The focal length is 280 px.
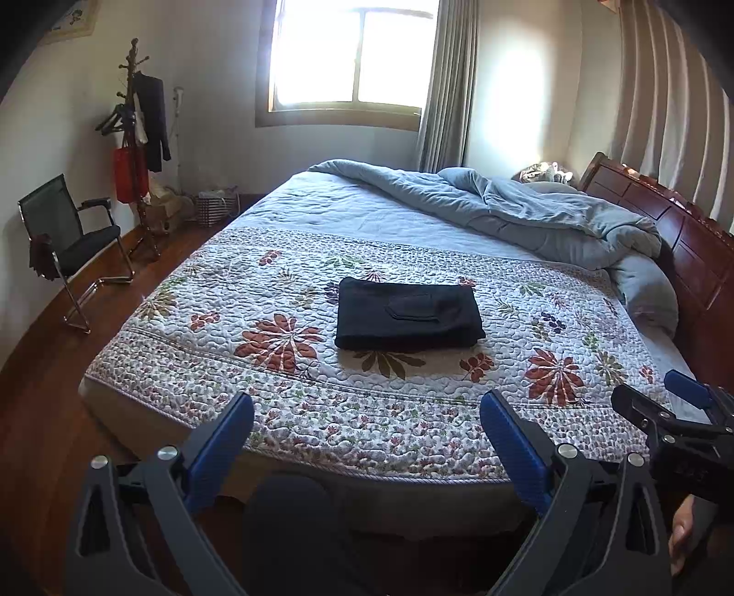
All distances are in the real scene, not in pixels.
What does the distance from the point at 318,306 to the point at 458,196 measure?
1.03 m

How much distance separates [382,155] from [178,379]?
2.17m

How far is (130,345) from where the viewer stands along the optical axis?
46.8 cm

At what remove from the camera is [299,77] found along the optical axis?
5.531ft

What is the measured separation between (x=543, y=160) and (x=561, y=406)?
2.30 m

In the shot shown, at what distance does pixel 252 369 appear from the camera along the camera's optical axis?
48.9 cm

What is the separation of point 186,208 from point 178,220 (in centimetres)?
13.5

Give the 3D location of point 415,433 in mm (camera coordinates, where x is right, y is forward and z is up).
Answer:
(79, 424, -199)

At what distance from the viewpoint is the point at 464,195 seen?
1.30 m

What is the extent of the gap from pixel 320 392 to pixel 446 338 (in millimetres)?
274

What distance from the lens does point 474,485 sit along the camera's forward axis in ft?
1.20

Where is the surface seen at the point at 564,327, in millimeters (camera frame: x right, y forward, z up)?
(556, 651, -44)

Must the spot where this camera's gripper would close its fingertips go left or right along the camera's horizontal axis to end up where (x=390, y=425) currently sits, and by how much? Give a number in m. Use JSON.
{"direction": "right", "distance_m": 0.038}

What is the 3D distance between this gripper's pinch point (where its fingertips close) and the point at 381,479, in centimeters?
32.3

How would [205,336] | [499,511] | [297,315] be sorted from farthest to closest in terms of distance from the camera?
[297,315] → [205,336] → [499,511]

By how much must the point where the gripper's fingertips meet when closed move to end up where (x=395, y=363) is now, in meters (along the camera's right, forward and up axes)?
(0.056, 0.408, -0.066)

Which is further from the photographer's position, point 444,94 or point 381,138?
point 381,138

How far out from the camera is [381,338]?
54.8 cm

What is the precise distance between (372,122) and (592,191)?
5.726ft

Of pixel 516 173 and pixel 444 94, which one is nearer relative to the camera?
pixel 444 94

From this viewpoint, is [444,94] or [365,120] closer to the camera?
[444,94]

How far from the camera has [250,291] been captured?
0.67 meters

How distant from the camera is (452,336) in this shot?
56.1cm

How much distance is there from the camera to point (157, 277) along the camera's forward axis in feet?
4.97

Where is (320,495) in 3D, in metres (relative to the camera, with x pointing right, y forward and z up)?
(-0.063, 0.321, -0.252)

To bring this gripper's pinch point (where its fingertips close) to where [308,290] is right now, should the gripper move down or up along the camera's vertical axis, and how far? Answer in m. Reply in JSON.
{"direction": "up", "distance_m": 0.087}

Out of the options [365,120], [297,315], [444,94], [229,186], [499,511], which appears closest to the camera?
[499,511]
